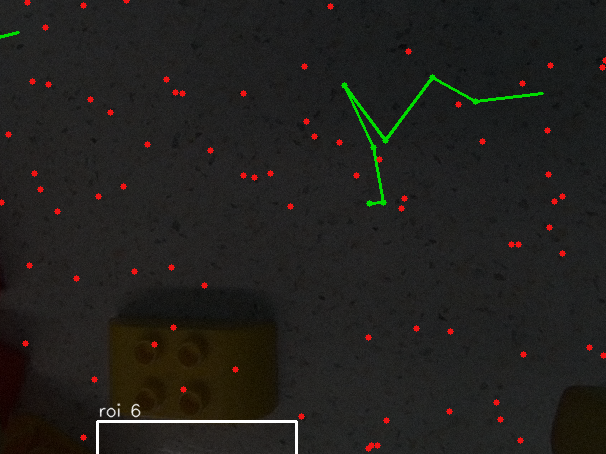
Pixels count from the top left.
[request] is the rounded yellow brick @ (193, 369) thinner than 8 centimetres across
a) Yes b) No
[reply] a)
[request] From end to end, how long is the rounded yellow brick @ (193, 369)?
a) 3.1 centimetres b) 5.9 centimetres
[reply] b)
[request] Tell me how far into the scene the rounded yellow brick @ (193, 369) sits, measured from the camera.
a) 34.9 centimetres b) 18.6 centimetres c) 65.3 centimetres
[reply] b)
